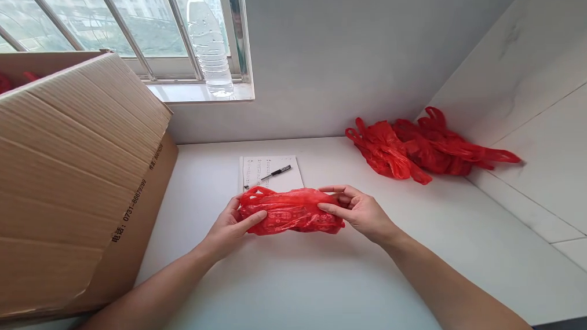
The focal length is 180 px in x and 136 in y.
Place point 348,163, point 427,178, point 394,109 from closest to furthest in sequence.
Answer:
point 427,178
point 348,163
point 394,109

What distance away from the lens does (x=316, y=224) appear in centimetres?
28.4

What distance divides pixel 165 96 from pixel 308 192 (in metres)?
0.611

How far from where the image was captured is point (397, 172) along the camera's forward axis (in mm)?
435

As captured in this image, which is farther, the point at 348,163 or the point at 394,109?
the point at 394,109

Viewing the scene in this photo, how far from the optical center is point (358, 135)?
0.582 metres

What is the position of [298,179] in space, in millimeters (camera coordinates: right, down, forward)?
(10, 49, 453)

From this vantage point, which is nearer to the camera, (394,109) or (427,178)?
(427,178)

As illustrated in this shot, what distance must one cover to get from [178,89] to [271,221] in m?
0.599

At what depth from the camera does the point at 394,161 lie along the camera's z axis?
1.507ft

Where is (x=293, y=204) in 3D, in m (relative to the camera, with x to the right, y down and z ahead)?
(0.000, 0.088, 0.301)

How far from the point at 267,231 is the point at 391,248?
0.184 m

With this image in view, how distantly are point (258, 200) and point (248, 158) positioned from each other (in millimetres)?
230

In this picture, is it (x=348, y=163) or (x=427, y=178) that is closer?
(x=427, y=178)

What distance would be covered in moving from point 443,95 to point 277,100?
459 mm

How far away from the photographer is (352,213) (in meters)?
0.277

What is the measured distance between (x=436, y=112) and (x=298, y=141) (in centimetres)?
40.7

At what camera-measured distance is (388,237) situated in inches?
10.02

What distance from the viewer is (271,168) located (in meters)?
0.472

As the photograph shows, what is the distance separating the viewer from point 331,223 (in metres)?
0.290

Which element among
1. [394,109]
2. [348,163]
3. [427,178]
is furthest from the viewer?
[394,109]

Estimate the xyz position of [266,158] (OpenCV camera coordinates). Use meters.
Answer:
(-0.075, -0.024, 0.509)

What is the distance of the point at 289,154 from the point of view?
0.533m
